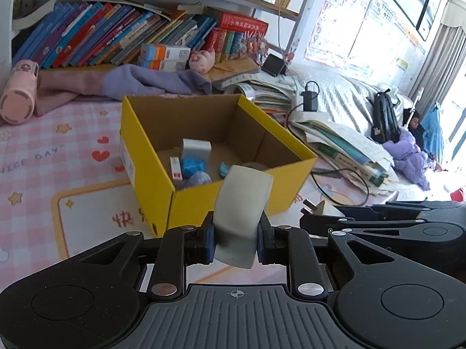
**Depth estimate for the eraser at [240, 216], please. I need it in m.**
0.114 m

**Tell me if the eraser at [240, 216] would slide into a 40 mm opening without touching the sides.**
yes

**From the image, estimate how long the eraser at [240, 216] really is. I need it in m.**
0.052 m

